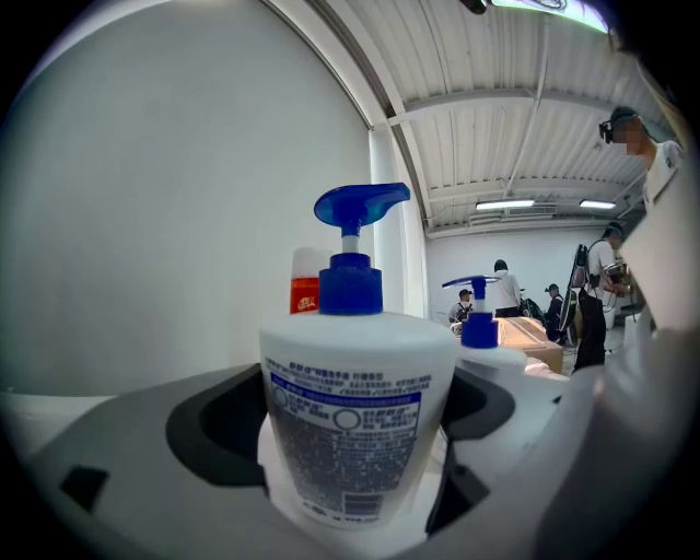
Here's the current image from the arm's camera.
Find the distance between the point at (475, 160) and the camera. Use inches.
70.8 in
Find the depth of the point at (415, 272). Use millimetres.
1908 mm
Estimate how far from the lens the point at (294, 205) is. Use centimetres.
43.8 cm
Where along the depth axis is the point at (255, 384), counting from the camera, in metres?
0.068 m
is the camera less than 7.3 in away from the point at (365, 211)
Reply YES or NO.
YES
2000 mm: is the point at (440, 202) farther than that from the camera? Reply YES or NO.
YES
